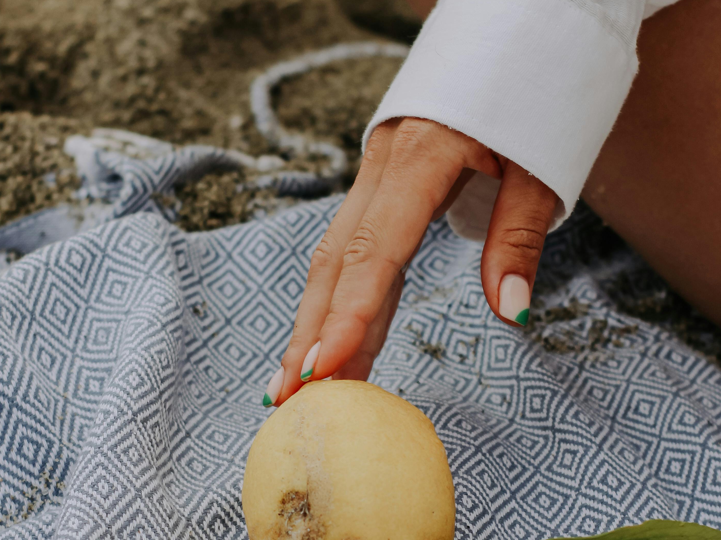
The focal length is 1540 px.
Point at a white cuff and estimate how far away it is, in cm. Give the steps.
Pixel: (516, 78)
Endpoints: (418, 38), (615, 118)
Size in pixels = √((615 − 418)² + (118 − 38)²) = 213 px
Actual size ≈ 9.7 cm
Depth = focal length × actual size / size in pixels = 1540 × 9.7 / 213 = 70.1 cm
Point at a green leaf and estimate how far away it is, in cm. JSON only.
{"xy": [621, 537], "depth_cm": 65.2}
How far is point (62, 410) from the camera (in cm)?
78.2
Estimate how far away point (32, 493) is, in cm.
75.7
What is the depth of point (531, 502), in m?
0.756
